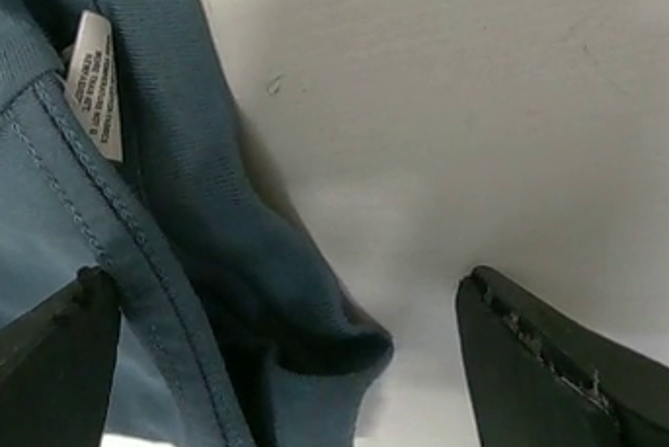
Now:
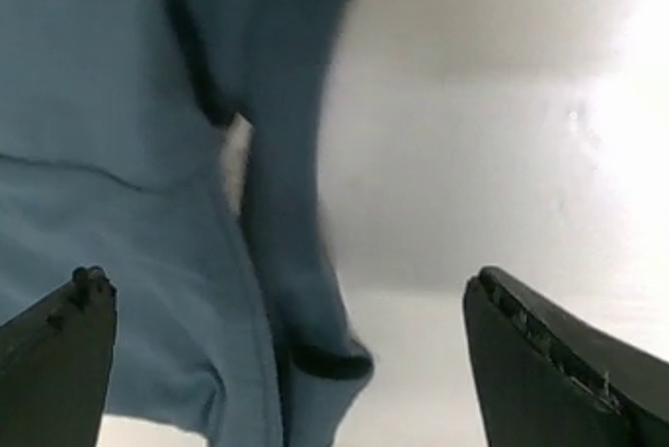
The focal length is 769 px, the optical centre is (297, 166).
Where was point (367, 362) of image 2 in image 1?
[382, 342]
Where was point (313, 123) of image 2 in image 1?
[192, 5]
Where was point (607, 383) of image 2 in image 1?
on the gripper
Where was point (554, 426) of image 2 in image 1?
on the gripper
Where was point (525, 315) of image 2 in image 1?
on the gripper
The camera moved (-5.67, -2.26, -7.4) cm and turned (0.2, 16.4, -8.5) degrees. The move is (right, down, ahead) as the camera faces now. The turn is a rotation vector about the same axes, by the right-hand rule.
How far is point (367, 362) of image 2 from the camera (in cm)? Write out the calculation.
Same point in image 1: (382, 342)
Lens distortion: small
Corrected for the turn = (382, 342) rotated by (-0.2, -16.4, 8.5) degrees = (133, 342)
Parallax in x = 133 − 367 = -234 px
Pixels from centre = 133 − 297 = -164 px
Depth = (focal length × move right − pixels from centre × move ahead) ÷ parallax = (769 × (-5.67) − (-164) × (-7.4)) ÷ (-234) = (-4360.23 − 1213.6) ÷ (-234) = -5573.83 ÷ (-234) = 23.8 cm
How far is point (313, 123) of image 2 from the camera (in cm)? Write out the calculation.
Same point in image 1: (192, 5)
Lens distortion: small
Corrected for the turn = (192, 5) rotated by (-0.2, -16.4, 8.5) degrees = (-19, -37)
Parallax in x = -19 − 313 = -332 px
Pixels from centre = -19 − 297 = -316 px
Depth = (focal length × move right − pixels from centre × move ahead) ÷ parallax = (769 × (-5.67) − (-316) × (-7.4)) ÷ (-332) = (-4360.23 − 2338.4) ÷ (-332) = -6698.63 ÷ (-332) = 20.2 cm
